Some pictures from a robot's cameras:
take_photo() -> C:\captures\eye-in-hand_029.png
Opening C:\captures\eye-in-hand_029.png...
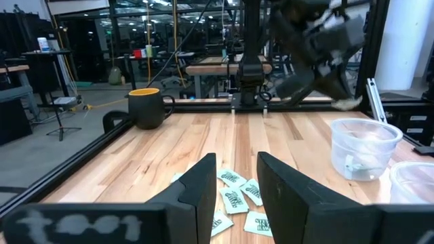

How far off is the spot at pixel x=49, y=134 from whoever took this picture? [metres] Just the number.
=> 2.77
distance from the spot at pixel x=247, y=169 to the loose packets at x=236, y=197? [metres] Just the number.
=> 0.08
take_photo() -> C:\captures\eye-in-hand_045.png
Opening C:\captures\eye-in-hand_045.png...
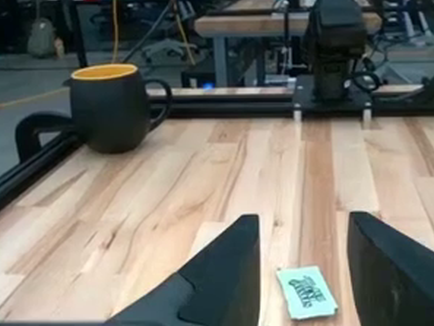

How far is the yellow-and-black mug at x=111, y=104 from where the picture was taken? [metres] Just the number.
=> 0.63
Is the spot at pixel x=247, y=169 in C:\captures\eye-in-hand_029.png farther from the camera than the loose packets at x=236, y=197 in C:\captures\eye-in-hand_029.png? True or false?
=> True.
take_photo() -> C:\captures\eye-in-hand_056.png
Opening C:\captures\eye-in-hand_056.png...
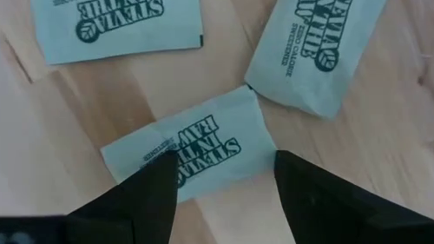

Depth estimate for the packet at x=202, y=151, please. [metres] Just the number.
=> 0.11
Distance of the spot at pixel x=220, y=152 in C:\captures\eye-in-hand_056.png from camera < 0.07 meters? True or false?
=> False.
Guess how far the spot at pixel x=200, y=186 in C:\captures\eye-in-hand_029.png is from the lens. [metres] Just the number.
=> 0.07
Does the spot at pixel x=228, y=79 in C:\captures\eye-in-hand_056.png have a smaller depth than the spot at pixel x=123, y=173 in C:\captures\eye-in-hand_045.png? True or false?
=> True.
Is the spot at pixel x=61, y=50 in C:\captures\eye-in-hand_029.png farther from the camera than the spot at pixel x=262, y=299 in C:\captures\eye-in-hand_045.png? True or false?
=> True.
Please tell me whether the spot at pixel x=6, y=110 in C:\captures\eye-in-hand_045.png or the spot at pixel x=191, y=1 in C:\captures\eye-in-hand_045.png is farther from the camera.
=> spot at pixel x=6, y=110 in C:\captures\eye-in-hand_045.png
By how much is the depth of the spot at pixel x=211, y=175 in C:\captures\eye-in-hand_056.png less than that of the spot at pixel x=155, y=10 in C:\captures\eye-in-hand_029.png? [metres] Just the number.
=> 3.83
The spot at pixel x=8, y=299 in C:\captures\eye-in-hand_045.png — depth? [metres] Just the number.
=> 0.39
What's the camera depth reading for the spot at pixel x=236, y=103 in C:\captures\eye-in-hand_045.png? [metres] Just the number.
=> 0.78
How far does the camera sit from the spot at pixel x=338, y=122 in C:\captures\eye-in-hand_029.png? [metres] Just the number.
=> 0.41
